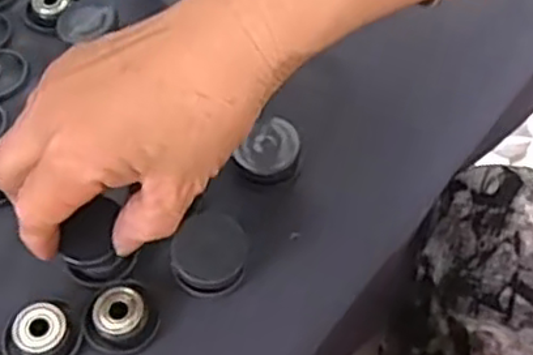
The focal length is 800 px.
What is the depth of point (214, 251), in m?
0.355
